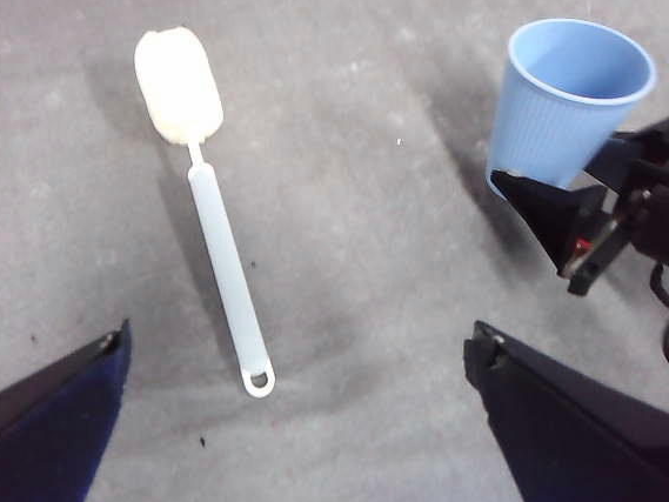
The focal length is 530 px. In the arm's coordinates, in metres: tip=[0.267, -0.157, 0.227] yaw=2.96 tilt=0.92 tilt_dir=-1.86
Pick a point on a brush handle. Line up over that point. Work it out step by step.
Brush handle: at (254, 362)
Going straight down, the gripper lands at: (253, 471)
Offset right in the picture ≈ -0.002 m
Offset up in the picture ≈ 0.062 m
Picture right, in the arm's axes = (cos(yaw), sin(yaw)) = (cos(2.96), sin(2.96)) = (-0.984, 0.181)
Picture up, in the arm's axes = (-sin(yaw), cos(yaw)) = (-0.181, -0.984)
Move = offset right × picture right + offset up × picture up = -0.002 × (-0.984, 0.181) + 0.062 × (-0.181, -0.984) = (-0.009, -0.061) m
Target = tip + move = (0.267, -0.157) + (-0.009, -0.061) = (0.258, -0.218) m
Length of the move = √((-0.009)² + (-0.061)²) = 0.062 m
Lined up before the move (within 0.02 m)? 0.062 ≥ 0.02, so no
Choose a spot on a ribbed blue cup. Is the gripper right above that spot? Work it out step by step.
Ribbed blue cup: at (576, 74)
Going straight down, the gripper lands at: (253, 471)
Offset right in the picture ≈ 0.209 m
Offset up in the picture ≈ 0.242 m
Picture right, in the arm's axes = (cos(yaw), sin(yaw)) = (cos(2.96), sin(2.96)) = (-0.984, 0.181)
Picture up, in the arm's axes = (-sin(yaw), cos(yaw)) = (-0.181, -0.984)
Move = offset right × picture right + offset up × picture up = 0.209 × (-0.984, 0.181) + 0.242 × (-0.181, -0.984) = (-0.249, -0.200) m
Target = tip + move = (0.267, -0.157) + (-0.249, -0.200) = (0.018, -0.357) m
Length of the move = √((-0.249)² + (-0.200)²) = 0.319 m
Lined up (within 0.02 m)? 0.319 ≥ 0.02, so no
